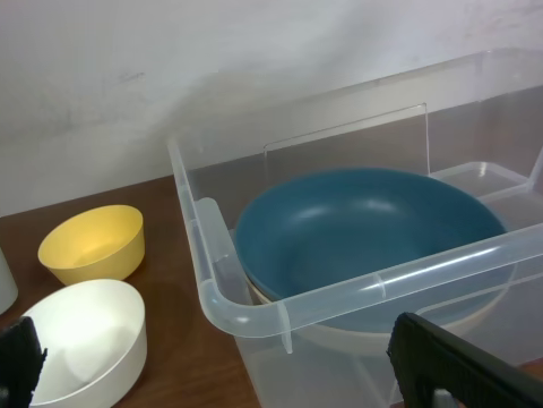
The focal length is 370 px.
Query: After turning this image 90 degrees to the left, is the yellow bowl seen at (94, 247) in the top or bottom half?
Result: Bottom.
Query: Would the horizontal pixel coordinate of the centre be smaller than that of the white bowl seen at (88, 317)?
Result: No.
